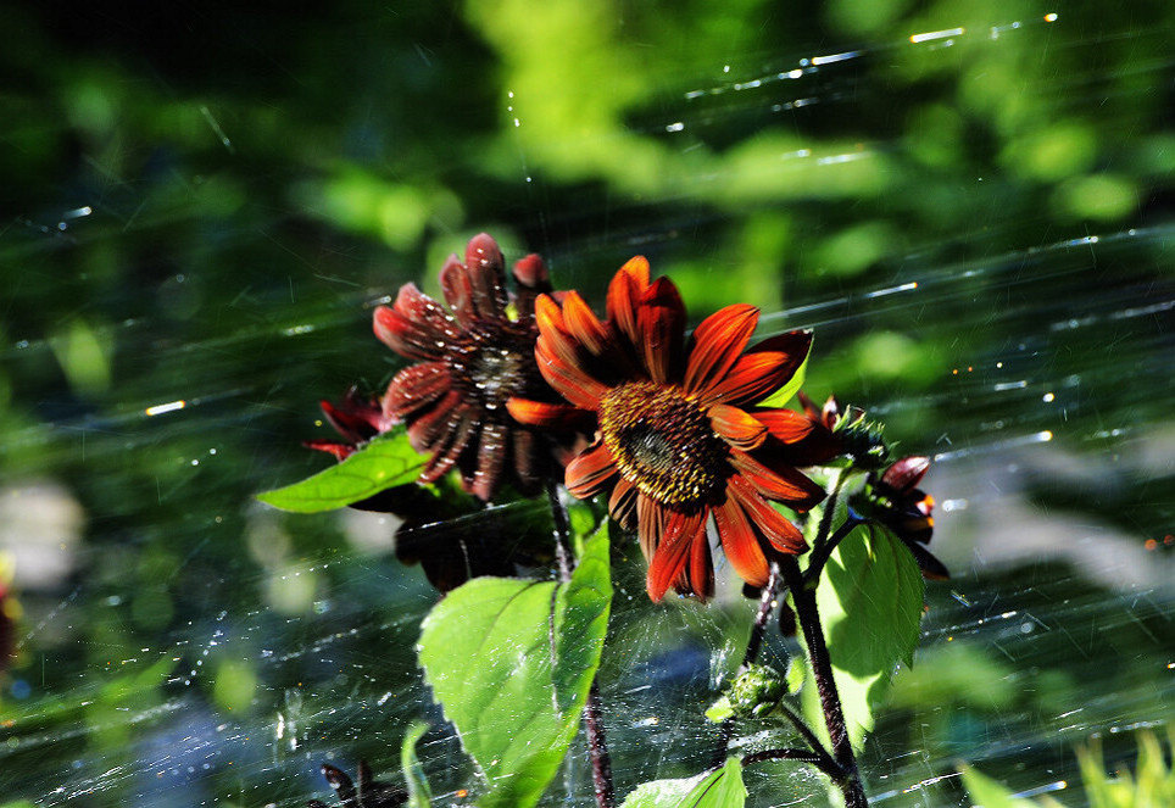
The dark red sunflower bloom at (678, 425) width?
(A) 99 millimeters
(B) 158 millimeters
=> (A) 99 millimeters
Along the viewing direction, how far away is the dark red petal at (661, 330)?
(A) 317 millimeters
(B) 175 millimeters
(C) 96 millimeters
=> (A) 317 millimeters
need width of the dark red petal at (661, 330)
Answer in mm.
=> 13 millimeters
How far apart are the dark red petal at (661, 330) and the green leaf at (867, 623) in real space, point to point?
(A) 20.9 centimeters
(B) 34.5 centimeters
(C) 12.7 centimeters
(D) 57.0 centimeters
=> (C) 12.7 centimeters
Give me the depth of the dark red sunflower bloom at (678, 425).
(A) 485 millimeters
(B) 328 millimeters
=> (B) 328 millimeters
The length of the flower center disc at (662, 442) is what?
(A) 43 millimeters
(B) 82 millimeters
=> (A) 43 millimeters
